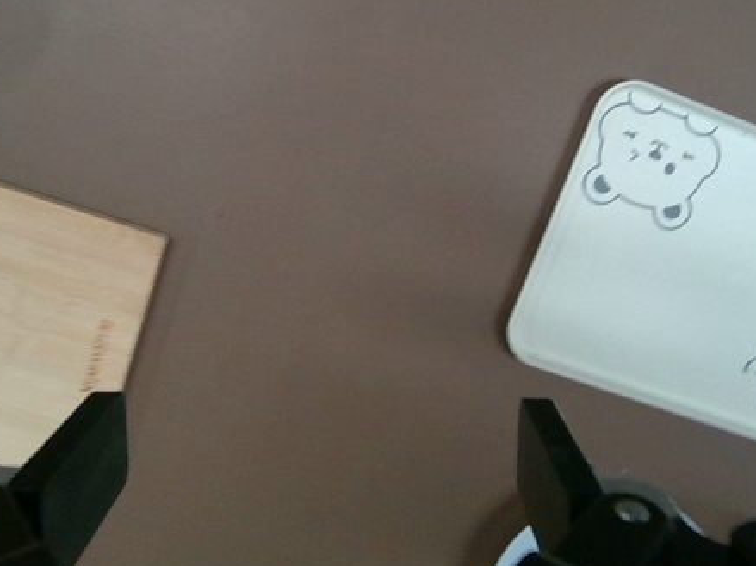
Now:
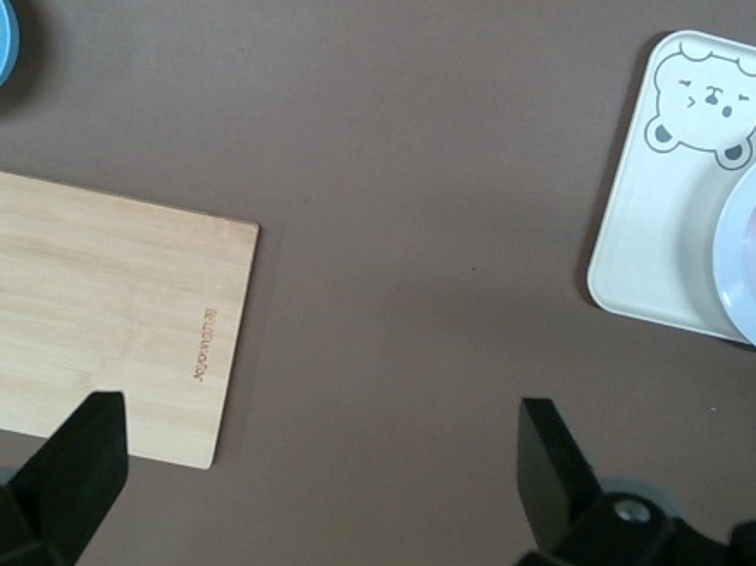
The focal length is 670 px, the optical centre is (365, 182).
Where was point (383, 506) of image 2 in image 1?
[272, 541]
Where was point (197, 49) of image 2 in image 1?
[118, 42]
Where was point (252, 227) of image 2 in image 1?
[159, 238]
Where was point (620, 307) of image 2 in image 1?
[538, 358]
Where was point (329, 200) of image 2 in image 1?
[245, 218]
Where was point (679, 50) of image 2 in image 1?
[627, 100]
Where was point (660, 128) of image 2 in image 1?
[600, 178]
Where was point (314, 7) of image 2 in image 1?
[249, 12]
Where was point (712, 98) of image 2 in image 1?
[656, 154]
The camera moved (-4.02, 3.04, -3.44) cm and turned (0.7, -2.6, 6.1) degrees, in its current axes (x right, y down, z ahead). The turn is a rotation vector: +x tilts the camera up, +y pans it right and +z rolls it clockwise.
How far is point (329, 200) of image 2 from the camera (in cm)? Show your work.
In image 1: (245, 218)
Lens distortion: small
Without the rotation = (245, 218) rotated by (-0.7, 2.6, -6.1) degrees = (281, 237)
Parallax in x = 281 - 329 = -48 px
Pixels from centre = 281 - 365 = -84 px
Depth = (focal length * move right - pixels from centre * move ahead) / parallax = (670 * (-4.02) - (-84) * (-3.44)) / (-48) = (-2693.4 - 288.96) / (-48) = -2982.36 / (-48) = 62.1 cm
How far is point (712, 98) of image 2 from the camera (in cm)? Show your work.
In image 1: (656, 154)
Lens distortion: small
Without the rotation = (656, 154) rotated by (-0.7, 2.6, -6.1) degrees = (688, 129)
Parallax in y = 129 - 98 = 31 px
Pixels from centre = 129 - 182 = -53 px
Depth = (focal length * move down - pixels from centre * move ahead) / parallax = (670 * 3.04 - (-53) * (-3.44)) / 31 = (2036.8 - 182.32) / 31 = 1854.48 / 31 = 59.8 cm
